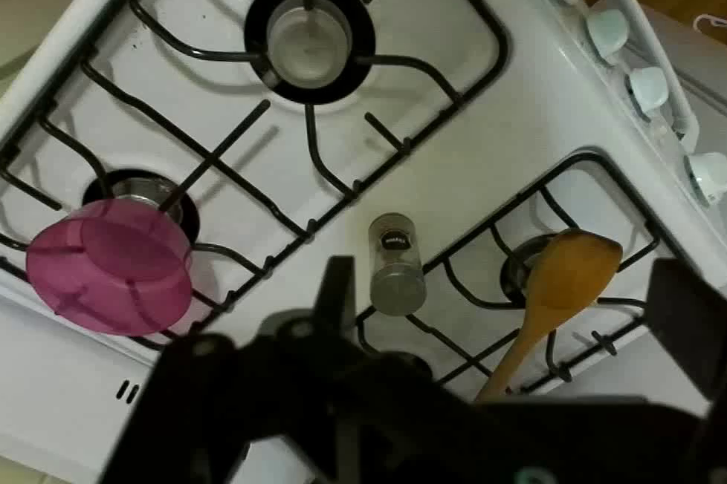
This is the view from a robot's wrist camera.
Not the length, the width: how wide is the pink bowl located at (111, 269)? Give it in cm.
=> That'd be about 12.0 centimeters.
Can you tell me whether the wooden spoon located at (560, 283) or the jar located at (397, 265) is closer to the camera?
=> The jar is nearer.
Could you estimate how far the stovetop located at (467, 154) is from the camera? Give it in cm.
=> Estimated at 45.7 centimeters.
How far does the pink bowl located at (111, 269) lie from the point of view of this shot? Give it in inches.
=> Roughly 17.1 inches from the viewpoint.
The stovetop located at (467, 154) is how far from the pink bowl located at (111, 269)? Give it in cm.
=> Estimated: 30.1 centimeters.
